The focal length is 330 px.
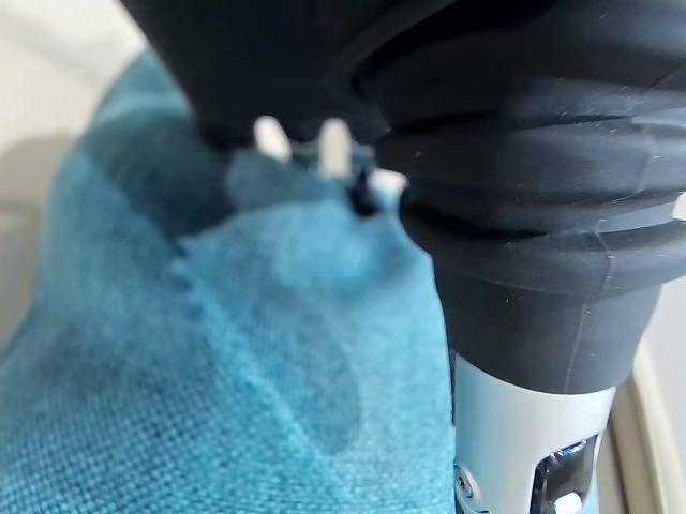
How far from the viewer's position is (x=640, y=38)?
0.136 ft

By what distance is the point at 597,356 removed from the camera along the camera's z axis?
6.2cm

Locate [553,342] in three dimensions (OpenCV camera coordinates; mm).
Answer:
(37, 12, 62)

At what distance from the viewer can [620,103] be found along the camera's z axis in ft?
0.155

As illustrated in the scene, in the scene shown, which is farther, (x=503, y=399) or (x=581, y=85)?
(x=503, y=399)

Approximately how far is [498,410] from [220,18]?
104 mm

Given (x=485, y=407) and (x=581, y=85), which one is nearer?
(x=581, y=85)

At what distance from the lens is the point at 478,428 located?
0.255 feet

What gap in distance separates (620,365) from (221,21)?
108mm

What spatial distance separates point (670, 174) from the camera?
5.0cm

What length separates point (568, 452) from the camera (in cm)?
6.9

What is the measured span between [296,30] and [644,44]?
0.058m

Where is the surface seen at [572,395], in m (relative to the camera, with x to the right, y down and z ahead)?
(0.043, 0.023, 0.065)

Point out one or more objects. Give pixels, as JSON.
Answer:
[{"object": "cloth", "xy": [214, 375]}]

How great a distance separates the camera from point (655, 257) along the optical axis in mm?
53

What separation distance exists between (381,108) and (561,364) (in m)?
0.060

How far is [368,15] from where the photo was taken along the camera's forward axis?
0.176 feet

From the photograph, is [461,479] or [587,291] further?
[461,479]
